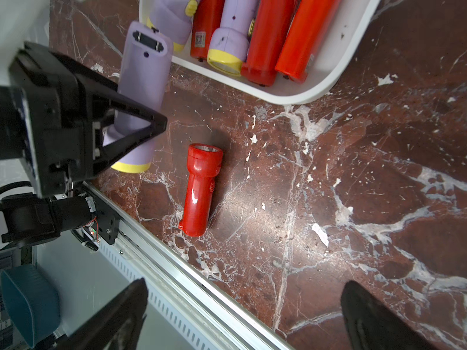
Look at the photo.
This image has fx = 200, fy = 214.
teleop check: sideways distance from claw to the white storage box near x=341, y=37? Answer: right by 97 mm
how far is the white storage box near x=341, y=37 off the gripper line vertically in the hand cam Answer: up by 115 mm
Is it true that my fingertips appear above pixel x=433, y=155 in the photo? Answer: no
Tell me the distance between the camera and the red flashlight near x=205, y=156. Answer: 243 mm
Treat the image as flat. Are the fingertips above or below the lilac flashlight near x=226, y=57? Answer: below
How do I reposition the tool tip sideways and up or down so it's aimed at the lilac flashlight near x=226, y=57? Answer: left by 18 mm, up by 99 mm
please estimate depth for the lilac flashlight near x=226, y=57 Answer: 209 mm
